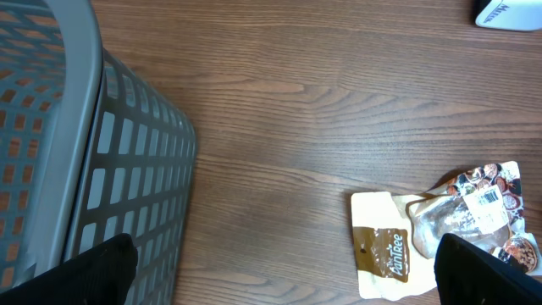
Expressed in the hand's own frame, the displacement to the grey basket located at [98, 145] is 10.5 centimetres to the left, 0.3 centimetres up and 8.1 centimetres forward.
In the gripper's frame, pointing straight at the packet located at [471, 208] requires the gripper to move down.
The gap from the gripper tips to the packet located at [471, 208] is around 34.3 centimetres.
